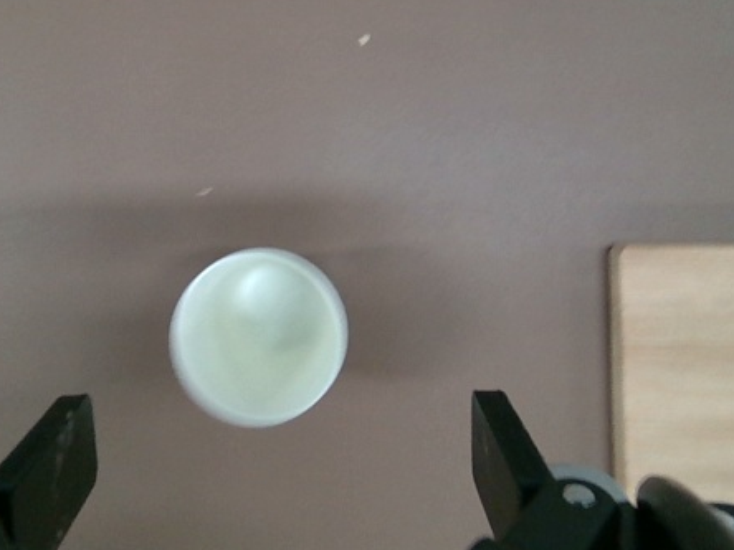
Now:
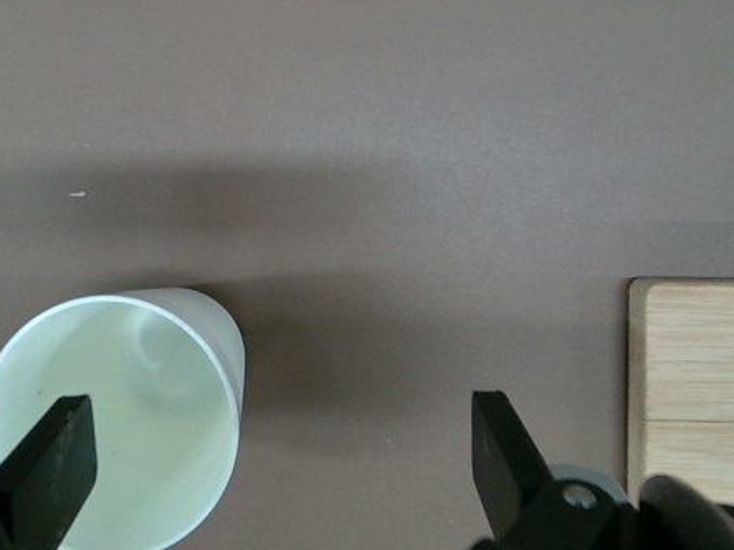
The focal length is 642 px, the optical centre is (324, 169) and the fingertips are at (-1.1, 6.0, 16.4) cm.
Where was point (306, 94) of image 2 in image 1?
[364, 119]
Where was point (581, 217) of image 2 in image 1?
[575, 200]
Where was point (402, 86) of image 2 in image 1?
[436, 110]
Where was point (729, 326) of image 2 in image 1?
[681, 276]
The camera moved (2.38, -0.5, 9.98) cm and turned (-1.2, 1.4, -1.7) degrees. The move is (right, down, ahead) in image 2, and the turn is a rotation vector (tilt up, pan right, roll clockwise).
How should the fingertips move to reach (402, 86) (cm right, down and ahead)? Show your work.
Same point in image 1: (436, 110)
Lens distortion: small
Corrected for the turn = (436, 110) rotated by (1.2, -1.4, 1.7) degrees = (422, 100)
Disparity in x = 422 − 402 = 20 px
Pixels from centre = 422 − 324 = 98 px
Depth = (focal length × move right − pixels from centre × move ahead) / disparity = (642 × 2.38 − 98 × 9.98) / 20 = (1527.96 − 978.04) / 20 = 549.92 / 20 = 27.5 cm
Right of the camera = (x − centre x) × depth / focal length = (402 − 324) × 27.5 / 642 = 3.3 cm
Down from the camera = (y − centre y) × depth / focal length = (86 − 169) × 27.5 / 642 = -3.6 cm
Offset = (right, down, depth) − fingertips = (3.3, -3.6, 27.5) − (-1.1, 6.0, 16.4) = (4.4, -9.6, 11.1) cm
Between the fingers? no
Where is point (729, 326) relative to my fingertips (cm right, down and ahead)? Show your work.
Same point in image 1: (681, 276)
Lens distortion: small
Corrected for the turn = (681, 276) rotated by (1.2, -1.4, 1.7) degrees = (657, 271)
Disparity in x = 657 − 729 = -72 px
Pixels from centre = 657 − 324 = 333 px
Depth = (focal length × move right − pixels from centre × move ahead) / disparity = (642 × 2.38 − 333 × 9.98) / (-72) = (1527.96 − 3323.34) / (-72) = -1795.38 / (-72) = 24.9 cm
Right of the camera ≈ 15.9 cm
Down from the camera ≈ 6.2 cm
Offset = (right, down, depth) − fingertips = (15.9, 6.2, 24.9) − (-1.1, 6.0, 16.4) = (17.0, 0.2, 8.5) cm
Between the fingers? no
